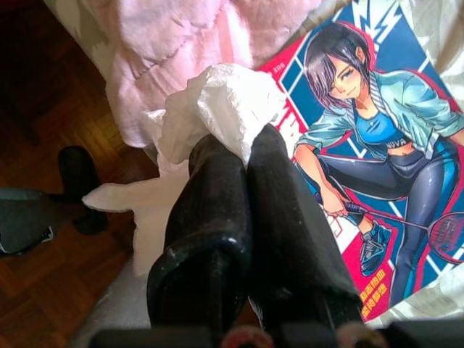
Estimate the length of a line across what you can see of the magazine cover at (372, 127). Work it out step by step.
Physical size ~ 21.4 cm
Opposite edges: (324, 22), (440, 274)
Apparent size = sqrt((440 - 324)**2 + (274 - 22)**2) = 277 px
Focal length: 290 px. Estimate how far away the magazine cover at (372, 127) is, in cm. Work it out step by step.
Depth = focal length * physical size / apparent size = 290 * 21.4 / 277 = 22.4 cm
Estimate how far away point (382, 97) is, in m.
0.208
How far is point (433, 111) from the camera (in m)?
0.208
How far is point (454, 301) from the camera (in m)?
0.247
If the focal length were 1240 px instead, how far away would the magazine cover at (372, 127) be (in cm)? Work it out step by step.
Depth = focal length * physical size / apparent size = 1240 * 21.4 / 277 = 95.8 cm
